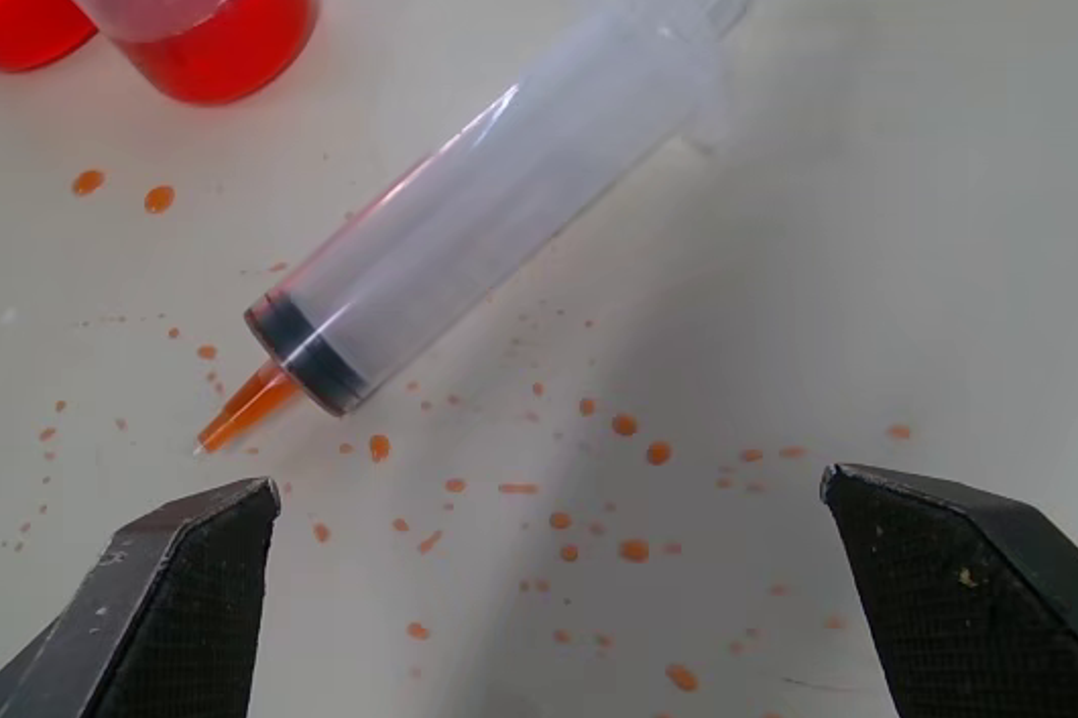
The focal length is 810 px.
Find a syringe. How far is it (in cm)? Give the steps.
Location: (633, 74)
Opposite edges: (426, 158), (520, 263)
Size in pixels = √((520 - 426)² + (263 - 158)²) = 141 px
Actual size ≈ 4.1 cm
Depth = focal length · actual size / size in pixels = 810 · 4.1 / 141 = 23.6 cm
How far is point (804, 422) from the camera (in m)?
0.19
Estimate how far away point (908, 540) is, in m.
0.09
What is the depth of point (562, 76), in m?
0.23
